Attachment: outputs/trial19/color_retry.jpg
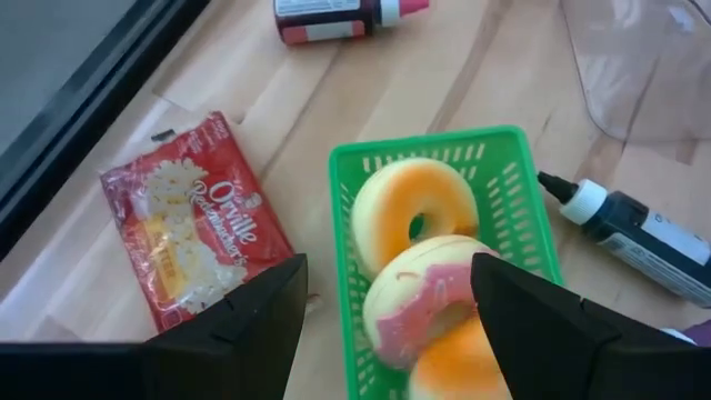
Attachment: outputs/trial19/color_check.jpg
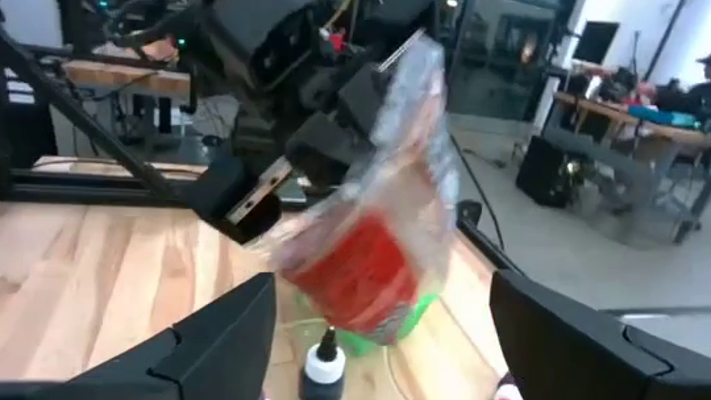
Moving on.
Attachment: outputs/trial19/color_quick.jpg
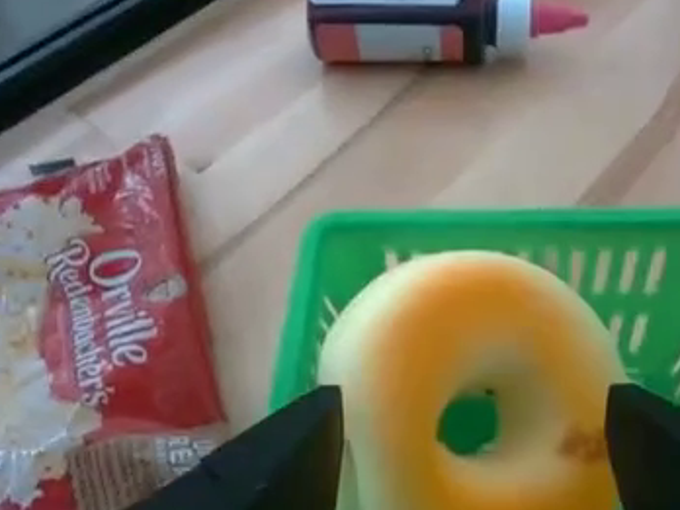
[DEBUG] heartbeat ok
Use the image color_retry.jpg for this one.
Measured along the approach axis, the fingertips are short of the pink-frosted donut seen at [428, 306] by 4 cm.
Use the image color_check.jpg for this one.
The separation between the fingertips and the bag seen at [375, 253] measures 5 cm.
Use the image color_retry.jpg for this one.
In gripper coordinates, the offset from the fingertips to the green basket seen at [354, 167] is 1 cm to the left, 0 cm up and 10 cm forward.
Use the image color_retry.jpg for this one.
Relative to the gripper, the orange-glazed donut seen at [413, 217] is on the right.
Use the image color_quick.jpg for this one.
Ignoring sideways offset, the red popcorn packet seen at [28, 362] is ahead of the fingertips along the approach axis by 7 cm.
